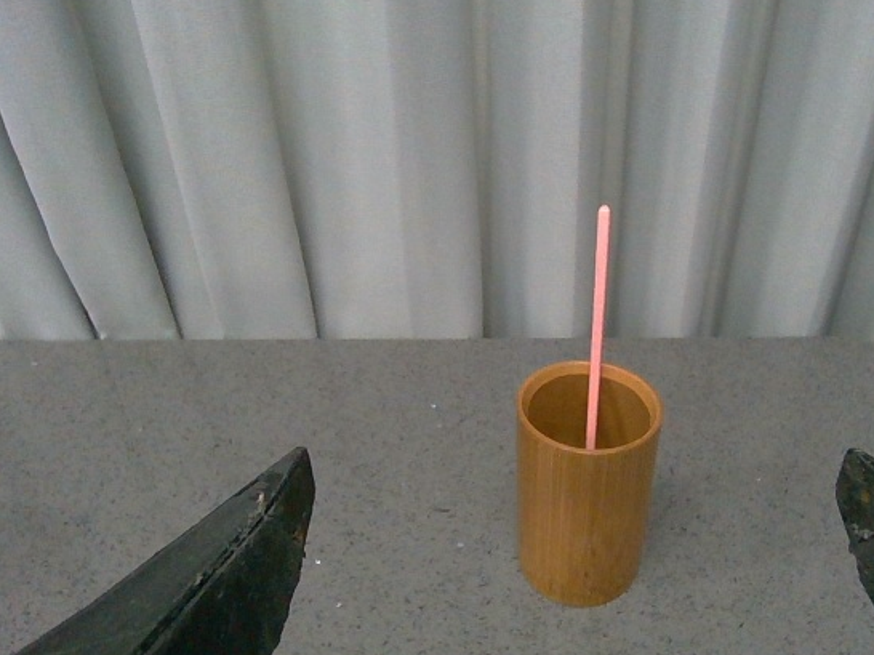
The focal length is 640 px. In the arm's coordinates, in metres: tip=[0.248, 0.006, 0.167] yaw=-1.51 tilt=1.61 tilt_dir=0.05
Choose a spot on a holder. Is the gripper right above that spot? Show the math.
Holder: pixel (586, 482)
Where the gripper would land: below the picture
Gap right in the picture ≈ 0.027 m
Gap up in the picture ≈ 0.179 m
Picture right, in the arm's axes = (cos(yaw), sin(yaw)) = (cos(-1.51), sin(-1.51)) = (0.061, -0.998)
Picture up, in the arm's axes = (-sin(yaw), cos(yaw)) = (0.998, 0.061)
Move = gap right · picture right + gap up · picture up = 0.027 · (0.061, -0.998) + 0.179 · (0.998, 0.061) = (0.180, -0.016) m
Target = tip + move = (0.248, 0.006) + (0.180, -0.016) = (0.428, -0.010) m
Distance to move = √(0.180² + (-0.016)²) = 0.181 m
Lined up (within 0.02 m)? 0.181 ≥ 0.02, so no
